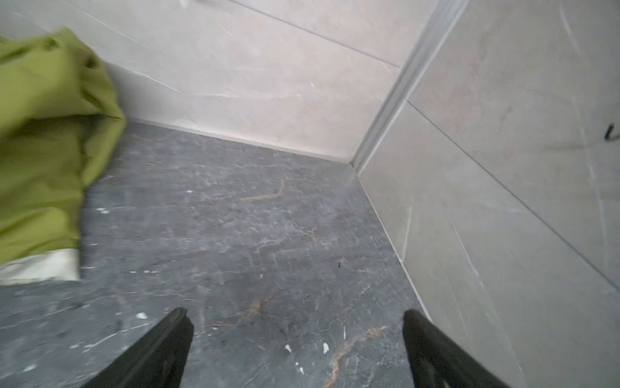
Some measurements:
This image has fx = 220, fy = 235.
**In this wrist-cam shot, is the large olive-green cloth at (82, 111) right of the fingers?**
No

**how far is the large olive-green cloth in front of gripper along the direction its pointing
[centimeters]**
About 22.2 centimeters along the axis.

